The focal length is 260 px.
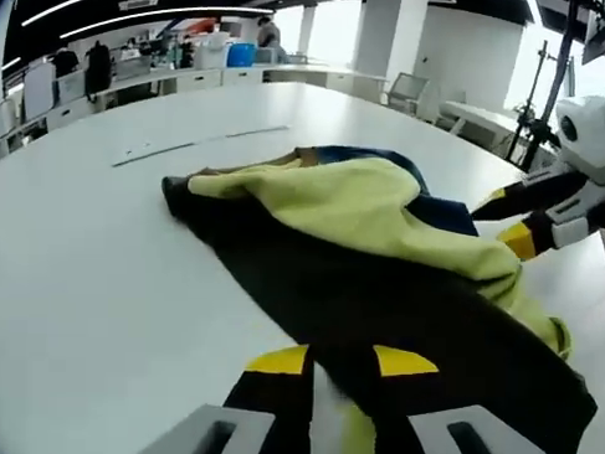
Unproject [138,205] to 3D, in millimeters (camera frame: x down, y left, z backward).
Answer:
(-22, 159, -218)

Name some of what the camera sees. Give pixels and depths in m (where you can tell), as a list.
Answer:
- thin pale strip (213,139): 0.363 m
- white round table (66,275)

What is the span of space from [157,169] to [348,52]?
557.4cm

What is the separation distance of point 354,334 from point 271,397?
0.213 feet

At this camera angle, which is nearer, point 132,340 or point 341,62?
point 132,340

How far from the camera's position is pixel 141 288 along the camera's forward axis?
0.14m

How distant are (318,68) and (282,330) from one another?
326.1 centimetres

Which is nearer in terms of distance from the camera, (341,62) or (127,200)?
(127,200)

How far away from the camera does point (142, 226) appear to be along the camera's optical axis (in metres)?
0.19

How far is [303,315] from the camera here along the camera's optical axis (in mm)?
137

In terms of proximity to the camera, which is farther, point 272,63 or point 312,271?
point 272,63

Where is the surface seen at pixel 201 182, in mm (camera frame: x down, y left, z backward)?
(-34, 79, -194)

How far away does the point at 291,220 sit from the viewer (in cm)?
17.1

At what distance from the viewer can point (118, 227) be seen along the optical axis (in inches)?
7.49

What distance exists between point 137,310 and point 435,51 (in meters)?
5.69

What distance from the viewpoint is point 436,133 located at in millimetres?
555

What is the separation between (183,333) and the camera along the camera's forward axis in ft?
0.41

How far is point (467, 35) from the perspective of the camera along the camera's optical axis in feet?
10.41
